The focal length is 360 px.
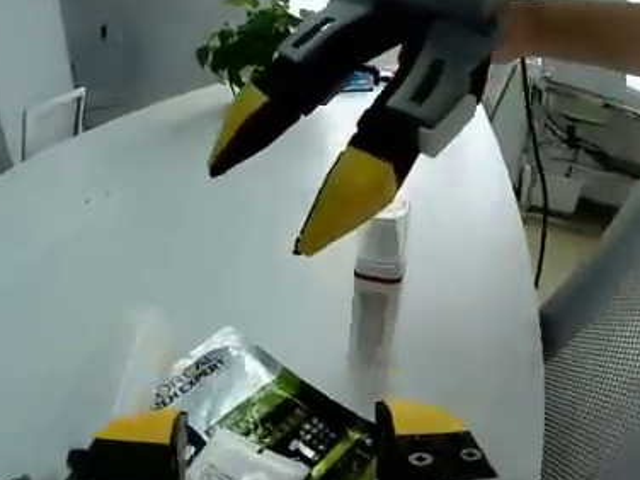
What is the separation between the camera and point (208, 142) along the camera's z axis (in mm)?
714

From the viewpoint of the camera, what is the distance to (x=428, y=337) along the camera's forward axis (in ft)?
0.870

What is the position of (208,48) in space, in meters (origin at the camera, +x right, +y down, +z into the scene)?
(-0.298, -0.537, 0.868)

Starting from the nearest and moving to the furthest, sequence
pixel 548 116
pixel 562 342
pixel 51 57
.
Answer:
pixel 562 342
pixel 548 116
pixel 51 57

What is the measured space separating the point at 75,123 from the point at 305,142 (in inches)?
42.59

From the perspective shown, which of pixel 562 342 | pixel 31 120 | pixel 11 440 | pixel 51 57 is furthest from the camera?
pixel 51 57

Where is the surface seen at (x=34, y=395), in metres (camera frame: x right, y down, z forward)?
(-0.221, 0.125, 0.198)

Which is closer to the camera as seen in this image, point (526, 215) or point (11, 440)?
point (11, 440)

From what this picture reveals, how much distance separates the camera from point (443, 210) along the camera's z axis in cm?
43.4

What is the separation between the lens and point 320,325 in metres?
0.279

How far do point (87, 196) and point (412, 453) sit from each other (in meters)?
0.609

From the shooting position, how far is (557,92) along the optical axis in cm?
170.9

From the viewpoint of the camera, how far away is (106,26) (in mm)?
2422

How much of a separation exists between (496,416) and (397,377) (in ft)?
0.254

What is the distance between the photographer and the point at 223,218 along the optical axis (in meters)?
0.426

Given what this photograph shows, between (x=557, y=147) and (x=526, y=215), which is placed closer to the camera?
(x=557, y=147)

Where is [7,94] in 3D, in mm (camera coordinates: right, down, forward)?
(-2168, -1055, 1663)

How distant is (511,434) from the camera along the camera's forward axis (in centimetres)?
18.7

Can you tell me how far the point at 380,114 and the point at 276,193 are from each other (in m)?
0.352

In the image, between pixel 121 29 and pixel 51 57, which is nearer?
pixel 51 57

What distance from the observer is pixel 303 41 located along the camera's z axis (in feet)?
0.550

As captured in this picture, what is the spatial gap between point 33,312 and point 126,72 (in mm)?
3197

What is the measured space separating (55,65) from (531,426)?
3216 millimetres
